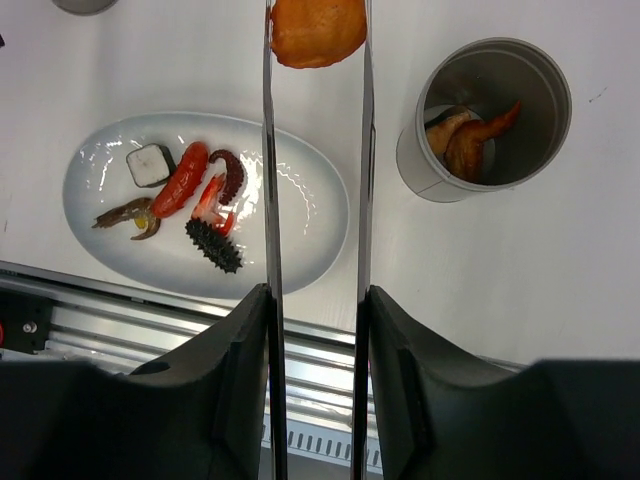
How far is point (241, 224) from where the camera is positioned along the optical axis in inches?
17.34

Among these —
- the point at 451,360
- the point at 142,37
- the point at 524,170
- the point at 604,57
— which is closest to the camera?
the point at 451,360

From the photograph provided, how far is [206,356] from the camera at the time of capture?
82mm

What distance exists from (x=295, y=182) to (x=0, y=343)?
0.402m

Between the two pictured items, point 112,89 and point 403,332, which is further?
point 112,89

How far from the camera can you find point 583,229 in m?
0.417

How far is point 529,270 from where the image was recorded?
423 mm

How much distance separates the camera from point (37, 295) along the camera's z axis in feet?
1.530

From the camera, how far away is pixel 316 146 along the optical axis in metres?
0.435

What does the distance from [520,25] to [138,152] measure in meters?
0.432

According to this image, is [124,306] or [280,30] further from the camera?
[124,306]

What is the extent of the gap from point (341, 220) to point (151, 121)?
234mm

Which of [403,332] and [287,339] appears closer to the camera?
[403,332]

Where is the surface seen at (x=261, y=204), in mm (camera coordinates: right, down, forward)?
(-70, -44, 437)

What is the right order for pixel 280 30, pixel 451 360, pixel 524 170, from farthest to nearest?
pixel 524 170 > pixel 280 30 > pixel 451 360

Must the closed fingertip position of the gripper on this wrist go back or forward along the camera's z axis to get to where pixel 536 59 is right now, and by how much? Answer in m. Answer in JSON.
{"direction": "forward", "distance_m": 0.136}

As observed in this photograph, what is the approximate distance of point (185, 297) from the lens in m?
0.421

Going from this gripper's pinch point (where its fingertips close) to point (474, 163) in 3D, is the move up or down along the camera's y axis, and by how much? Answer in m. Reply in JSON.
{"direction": "up", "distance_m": 0.100}

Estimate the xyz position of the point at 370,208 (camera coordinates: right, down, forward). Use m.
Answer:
(0.051, -0.039, 0.433)

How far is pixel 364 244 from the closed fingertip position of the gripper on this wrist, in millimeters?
290

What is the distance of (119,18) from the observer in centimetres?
44.8

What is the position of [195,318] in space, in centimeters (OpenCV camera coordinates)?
(-15.1, 8.7, 46.0)

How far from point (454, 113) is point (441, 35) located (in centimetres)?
8.8

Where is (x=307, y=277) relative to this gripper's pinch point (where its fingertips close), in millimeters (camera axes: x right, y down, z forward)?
(-16, 16, 267)

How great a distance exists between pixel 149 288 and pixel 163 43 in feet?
0.915

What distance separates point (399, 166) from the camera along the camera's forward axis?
0.418m

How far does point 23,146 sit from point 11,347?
241 millimetres
